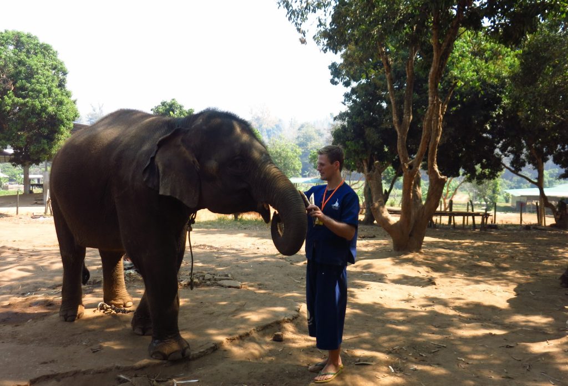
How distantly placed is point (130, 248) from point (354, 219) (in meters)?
2.03

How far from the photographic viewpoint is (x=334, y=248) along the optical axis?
3.66 meters

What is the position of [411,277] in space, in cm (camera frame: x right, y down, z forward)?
(244, 161, 862)

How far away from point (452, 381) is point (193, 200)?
2718 millimetres

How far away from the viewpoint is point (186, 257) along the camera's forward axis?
10352mm

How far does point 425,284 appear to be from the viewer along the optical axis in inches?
321

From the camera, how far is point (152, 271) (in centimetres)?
398

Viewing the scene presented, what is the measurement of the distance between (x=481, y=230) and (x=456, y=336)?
16757 millimetres

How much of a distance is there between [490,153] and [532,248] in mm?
8014

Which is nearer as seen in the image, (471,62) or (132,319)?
(132,319)

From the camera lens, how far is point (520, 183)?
75500 mm

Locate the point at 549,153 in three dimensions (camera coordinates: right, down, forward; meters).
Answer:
(12.44, -1.83, 21.05)

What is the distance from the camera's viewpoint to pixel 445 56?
9.71 meters

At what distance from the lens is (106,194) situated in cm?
447

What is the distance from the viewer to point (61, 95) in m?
25.5

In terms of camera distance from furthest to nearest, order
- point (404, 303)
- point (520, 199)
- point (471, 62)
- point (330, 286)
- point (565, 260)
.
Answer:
point (520, 199) → point (471, 62) → point (565, 260) → point (404, 303) → point (330, 286)

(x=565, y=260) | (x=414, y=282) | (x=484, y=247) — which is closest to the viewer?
(x=414, y=282)

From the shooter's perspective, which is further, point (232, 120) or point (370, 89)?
point (370, 89)

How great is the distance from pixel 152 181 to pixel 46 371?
1780mm

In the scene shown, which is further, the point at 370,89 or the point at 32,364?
the point at 370,89

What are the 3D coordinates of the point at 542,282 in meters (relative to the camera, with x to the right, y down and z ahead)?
(4.78, 1.65, 8.30)

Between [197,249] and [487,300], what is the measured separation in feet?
24.1

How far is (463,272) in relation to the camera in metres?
9.40
